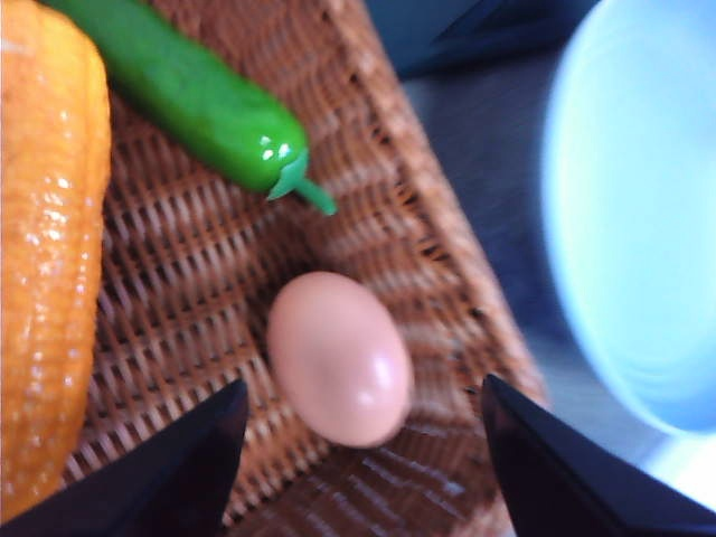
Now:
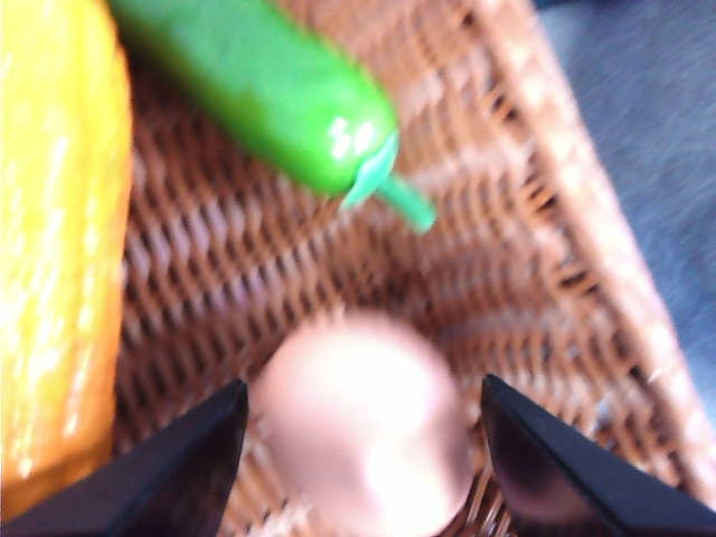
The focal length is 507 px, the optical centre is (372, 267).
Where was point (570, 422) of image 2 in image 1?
[435, 359]
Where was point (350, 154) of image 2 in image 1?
[275, 161]
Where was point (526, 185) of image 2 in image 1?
[396, 187]
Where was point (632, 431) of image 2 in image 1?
[476, 357]
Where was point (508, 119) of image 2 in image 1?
[382, 143]
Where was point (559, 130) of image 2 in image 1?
[415, 150]
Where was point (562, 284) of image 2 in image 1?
[424, 255]
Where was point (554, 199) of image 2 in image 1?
[415, 196]
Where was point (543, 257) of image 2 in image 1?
[410, 236]
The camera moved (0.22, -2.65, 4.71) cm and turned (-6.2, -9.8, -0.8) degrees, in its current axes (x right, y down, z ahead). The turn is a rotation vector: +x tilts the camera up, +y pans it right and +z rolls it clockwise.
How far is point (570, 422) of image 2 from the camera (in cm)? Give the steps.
In image 1: (435, 359)
Lens distortion: small
With the camera's turn undone = (435, 359) rotated by (6.2, 9.8, 0.8) degrees = (523, 307)
Shift in y = 307 - 422 = -115 px
Pixels from centre = 307 - 267 = 40 px
Depth = (focal length * move down - pixels from centre * move ahead) / shift = (507 * (-2.65) - 40 * 4.71) / (-115) = (-1343.55 - 188.4) / (-115) = -1531.95 / (-115) = 13.3 cm
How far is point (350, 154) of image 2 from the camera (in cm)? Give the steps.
In image 1: (275, 161)
Lens distortion: small
With the camera's turn undone = (275, 161) rotated by (6.2, 9.8, 0.8) degrees = (363, 104)
Shift in y = 104 - 154 = -50 px
Pixels from centre = 104 - 267 = -163 px
Depth = (focal length * move down - pixels from centre * move ahead) / shift = (507 * (-2.65) - (-163) * 4.71) / (-50) = (-1343.55 - (-767.73)) / (-50) = -575.82 / (-50) = 11.5 cm
